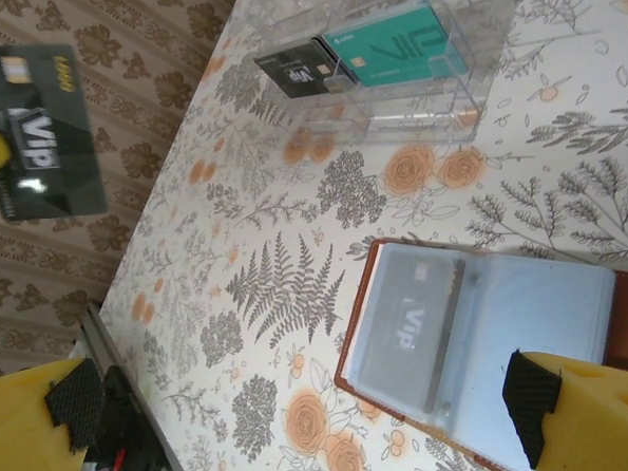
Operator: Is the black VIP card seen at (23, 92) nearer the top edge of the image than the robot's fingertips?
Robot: yep
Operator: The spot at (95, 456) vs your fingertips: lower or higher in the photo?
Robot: lower
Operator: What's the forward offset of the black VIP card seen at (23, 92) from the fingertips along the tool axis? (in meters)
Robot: 0.132 m
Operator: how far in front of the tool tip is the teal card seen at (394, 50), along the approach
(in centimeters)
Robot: 22.3 cm
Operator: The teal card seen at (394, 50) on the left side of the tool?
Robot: nope
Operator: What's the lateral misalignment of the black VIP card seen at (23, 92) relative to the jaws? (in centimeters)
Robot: left by 13.1 cm
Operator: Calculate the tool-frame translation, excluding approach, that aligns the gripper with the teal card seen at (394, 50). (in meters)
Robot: right by 0.063 m / up by 0.058 m
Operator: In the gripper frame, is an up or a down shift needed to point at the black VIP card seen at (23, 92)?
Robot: up
